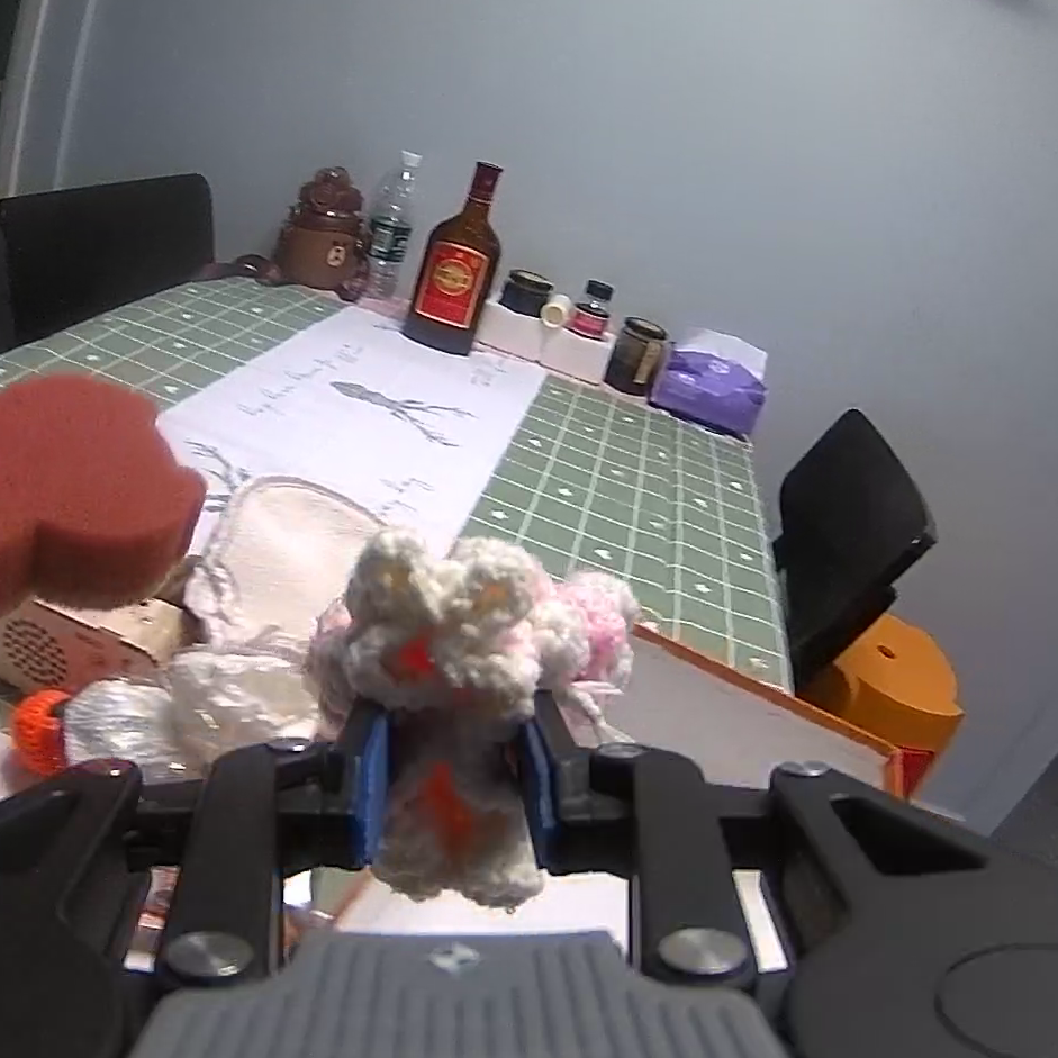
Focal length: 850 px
Prompt: Estimate how far from the lens the purple tissue pack is. [millimetres]
Response: About 1103 mm.

Prompt: To pick up the purple tissue pack, how wide is it across (millimetres)?
Response: About 96 mm.

